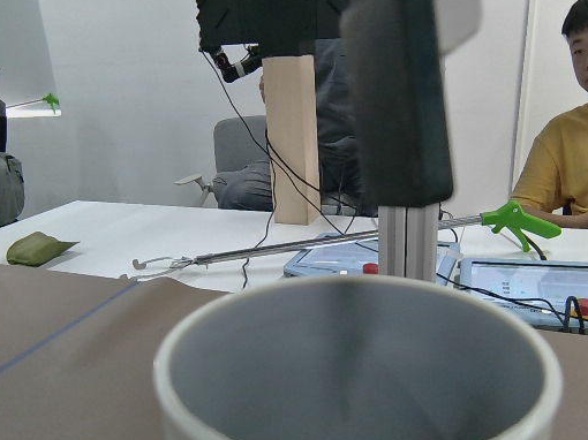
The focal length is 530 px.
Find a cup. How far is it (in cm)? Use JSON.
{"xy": [336, 406], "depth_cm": 14.9}
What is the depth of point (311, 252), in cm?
105.8
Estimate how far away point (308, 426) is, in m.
0.149
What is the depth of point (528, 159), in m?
1.550
